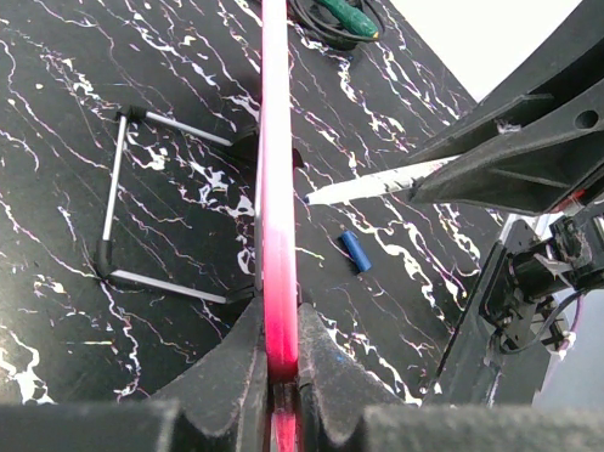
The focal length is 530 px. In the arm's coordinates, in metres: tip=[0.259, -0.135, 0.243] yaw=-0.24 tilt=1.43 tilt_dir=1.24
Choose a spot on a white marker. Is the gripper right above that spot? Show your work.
White marker: at (384, 182)
Spot straight below the gripper: (76, 436)
Gap right in the picture ≈ 0.068 m
Gap up in the picture ≈ 0.087 m
Picture right, in the arm's axes = (cos(yaw), sin(yaw)) = (cos(-0.24), sin(-0.24)) = (0.971, -0.238)
Picture up, in the arm's axes = (-sin(yaw), cos(yaw)) = (0.238, 0.971)
Move = gap right · picture right + gap up · picture up = 0.068 · (0.971, -0.238) + 0.087 · (0.238, 0.971) = (0.087, 0.068) m
Goal = tip + move = (0.259, -0.135) + (0.087, 0.068) = (0.346, -0.067) m
Length of the move = √(0.087² + 0.068²) = 0.110 m
Lined up (within 0.02 m)? 0.110 ≥ 0.02, so no
